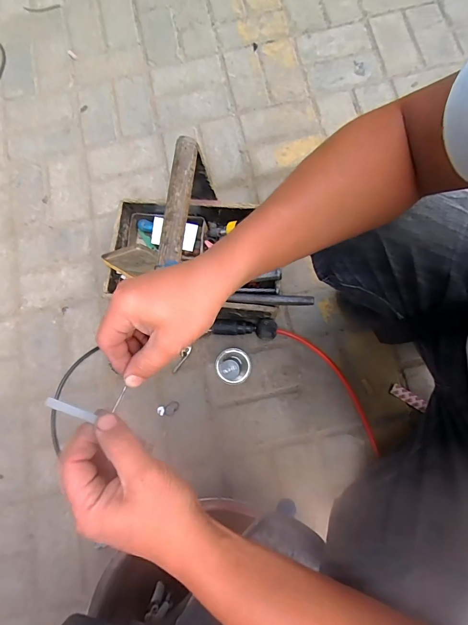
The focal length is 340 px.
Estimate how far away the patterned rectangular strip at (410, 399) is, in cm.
70.0
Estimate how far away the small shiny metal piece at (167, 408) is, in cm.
72.5
